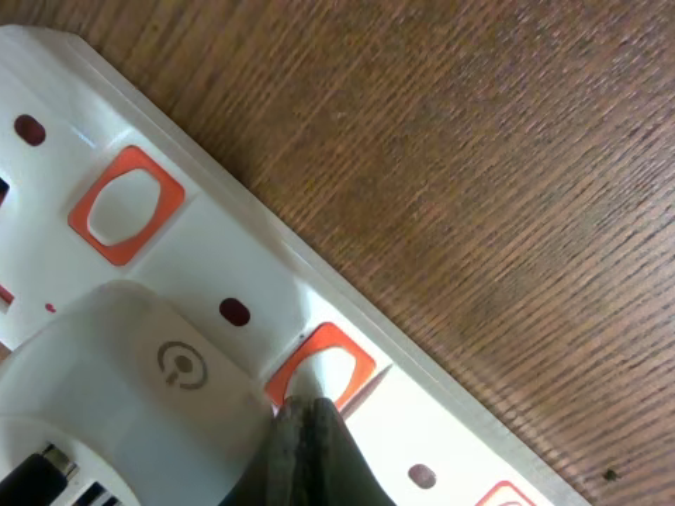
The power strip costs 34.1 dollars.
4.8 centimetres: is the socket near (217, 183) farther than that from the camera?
yes
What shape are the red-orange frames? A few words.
Rectangular with rounded corners
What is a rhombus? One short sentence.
A rhombus is a four-sided shape whose sides are all equal in length.
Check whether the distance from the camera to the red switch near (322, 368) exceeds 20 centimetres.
no
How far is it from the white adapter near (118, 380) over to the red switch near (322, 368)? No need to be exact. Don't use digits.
four centimetres
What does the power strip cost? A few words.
34.1 dollars
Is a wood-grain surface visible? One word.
Yes
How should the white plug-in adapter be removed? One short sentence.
Grip its body firmly and pull it straight out, without tugging on any cable.
